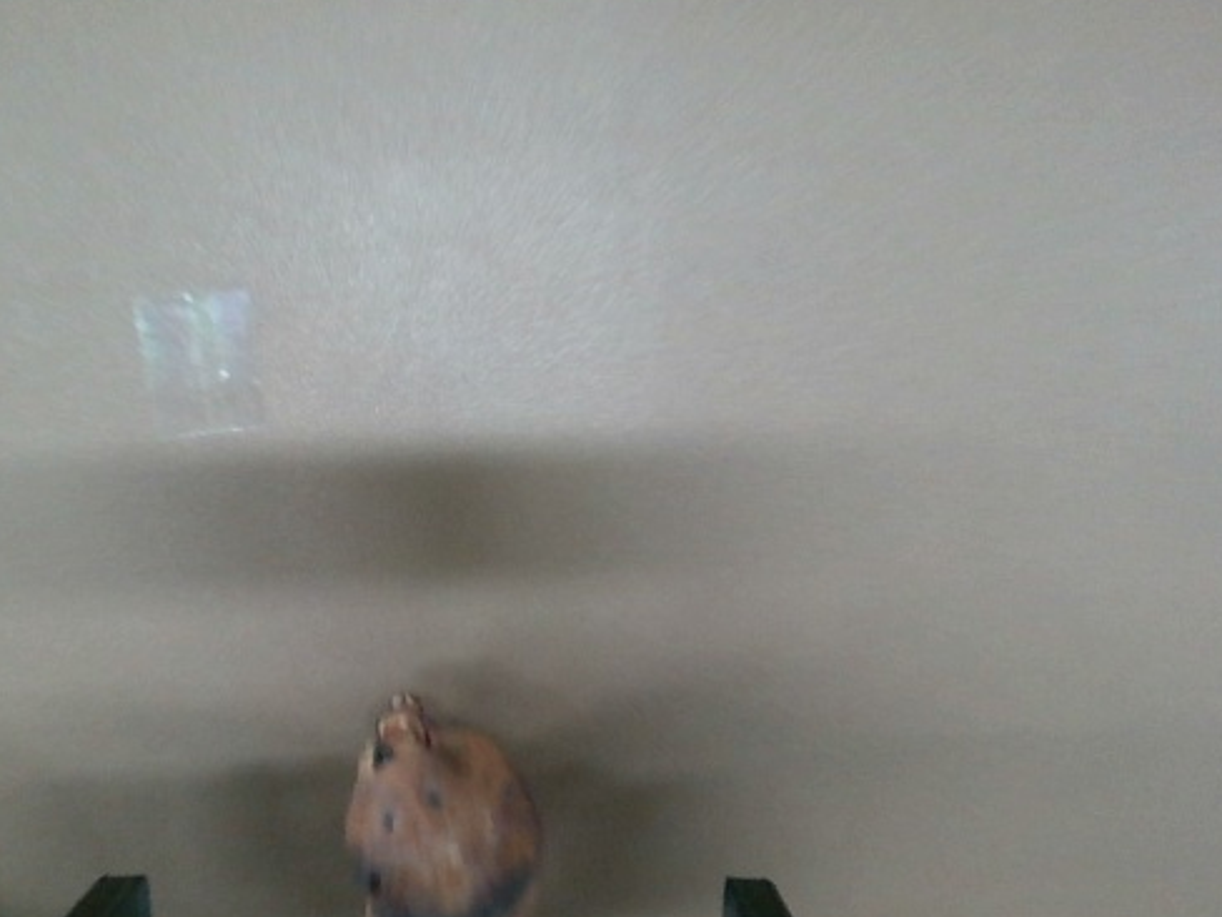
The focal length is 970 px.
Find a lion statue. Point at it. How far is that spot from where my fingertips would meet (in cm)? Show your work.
Where the fingertips would meet: pixel (440, 901), depth ≈ 16.4 cm
Lion statue: pixel (439, 913), depth ≈ 15.0 cm
Forward = object depth - fingertip depth = 15.0 - 16.4 = -1.4 cm
Right of the fingertips ≈ 0.1 cm
Down from the fingertips ≈ -0.4 cm
Distance = √(forward² + right² + down²) = √((-1.4)² + 0.1² + (-0.4)²) = 1.5 cm
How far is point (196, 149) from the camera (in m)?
0.197
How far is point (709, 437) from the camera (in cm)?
21.1
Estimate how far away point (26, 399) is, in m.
0.204
